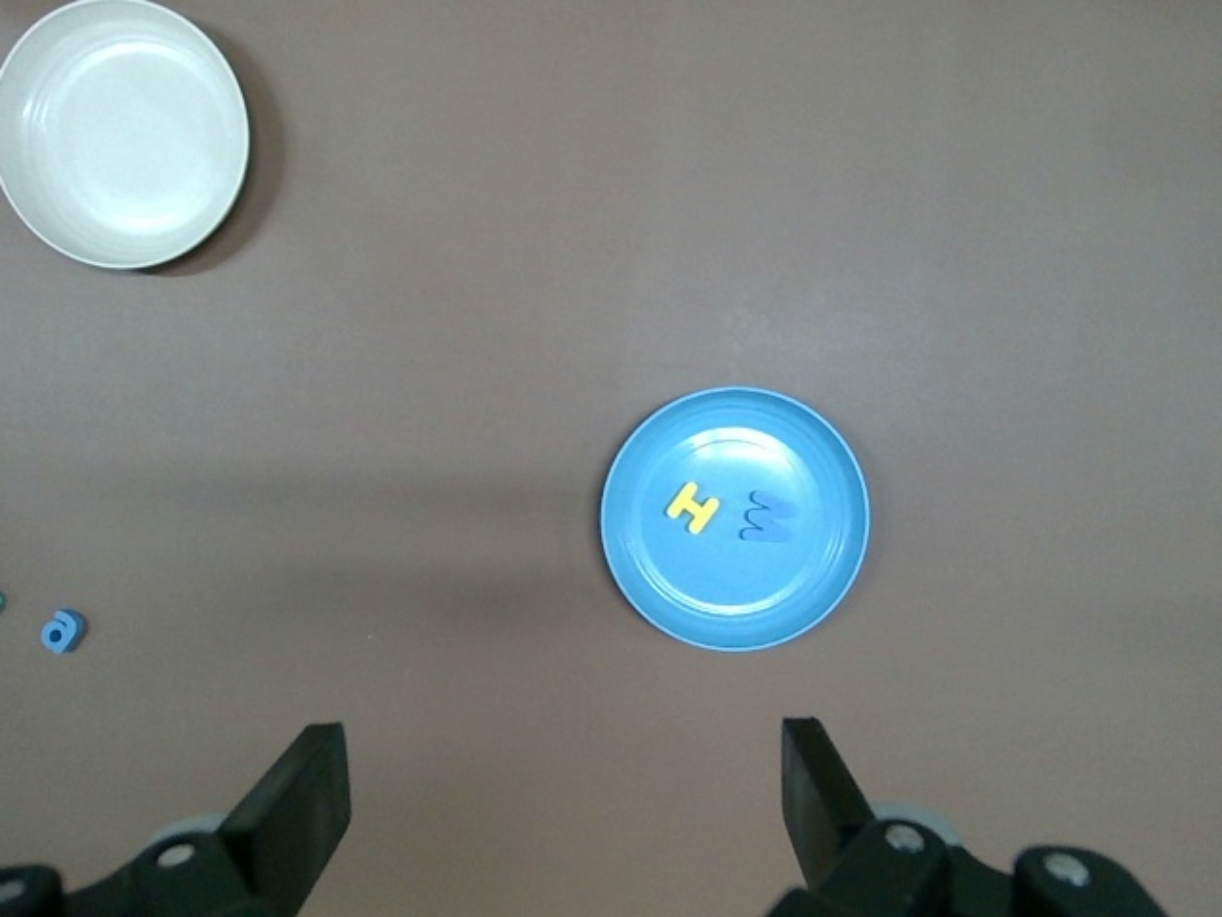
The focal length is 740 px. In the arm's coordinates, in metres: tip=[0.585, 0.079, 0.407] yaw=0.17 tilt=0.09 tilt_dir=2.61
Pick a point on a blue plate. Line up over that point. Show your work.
Blue plate: at (736, 505)
Where the gripper would land: (634, 510)
Gap right in the picture ≈ 0.078 m
Gap up in the picture ≈ 0.003 m
Picture right, in the arm's axes = (cos(yaw), sin(yaw)) = (cos(0.17), sin(0.17)) = (0.986, 0.169)
Picture up, in the arm's axes = (-sin(yaw), cos(yaw)) = (-0.169, 0.986)
Move = gap right * picture right + gap up * picture up = 0.078 * (0.986, 0.169) + 0.003 * (-0.169, 0.986) = (0.076, 0.016) m
Goal = tip + move = (0.585, 0.079) + (0.076, 0.016) = (0.661, 0.095) m
Length of the move = sqrt(0.076^2 + 0.016^2) = 0.078 m
Lined up already (within 0.02 m)? 0.078 >= 0.02, so no
